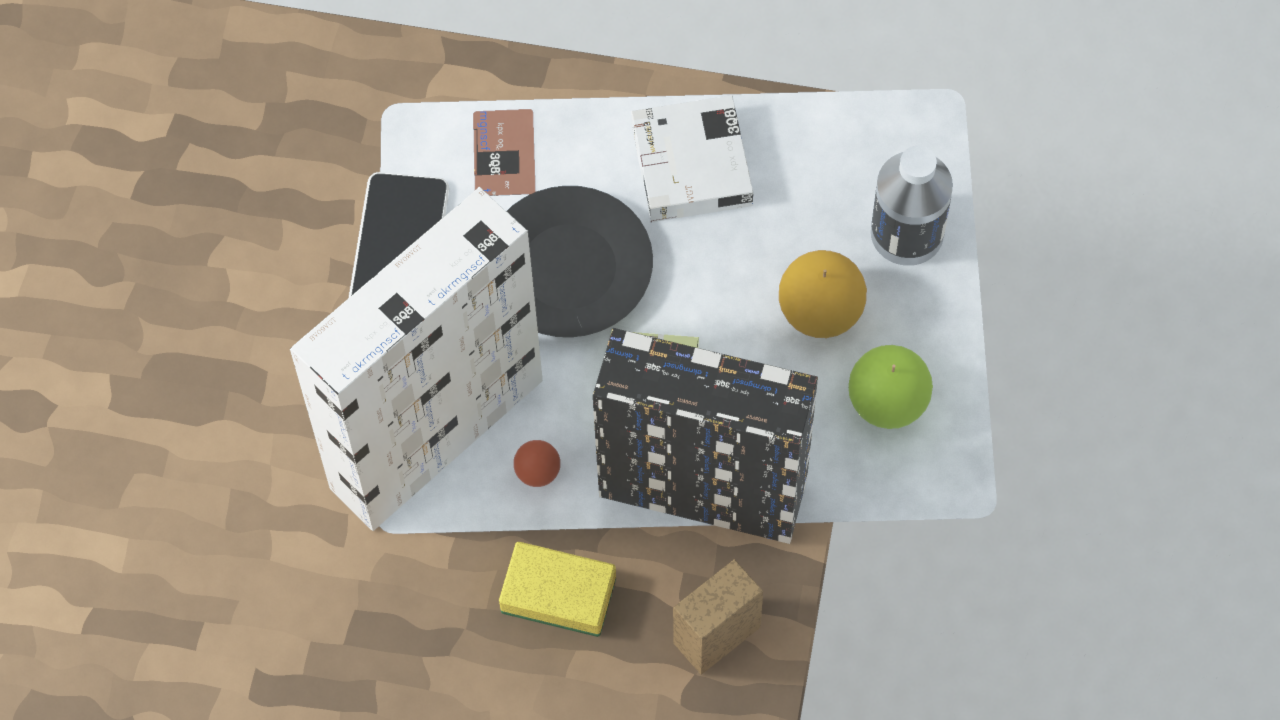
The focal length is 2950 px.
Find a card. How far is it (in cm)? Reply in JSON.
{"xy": [504, 152], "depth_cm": 262.7}
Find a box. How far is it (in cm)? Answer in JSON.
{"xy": [703, 434], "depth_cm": 230.7}
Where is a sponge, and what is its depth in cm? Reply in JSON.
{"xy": [558, 589], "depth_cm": 242.6}
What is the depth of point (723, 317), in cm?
255.8
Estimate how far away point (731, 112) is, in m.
2.611
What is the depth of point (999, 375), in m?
3.556
